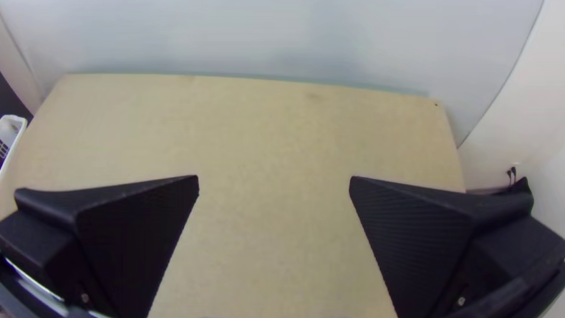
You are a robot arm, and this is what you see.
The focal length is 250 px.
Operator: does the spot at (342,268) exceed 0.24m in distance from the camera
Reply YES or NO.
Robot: YES
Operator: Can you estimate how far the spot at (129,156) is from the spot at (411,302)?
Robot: About 0.511m
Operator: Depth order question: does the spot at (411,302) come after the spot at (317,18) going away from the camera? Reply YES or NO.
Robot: NO
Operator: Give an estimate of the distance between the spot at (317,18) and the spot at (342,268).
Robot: About 0.457m
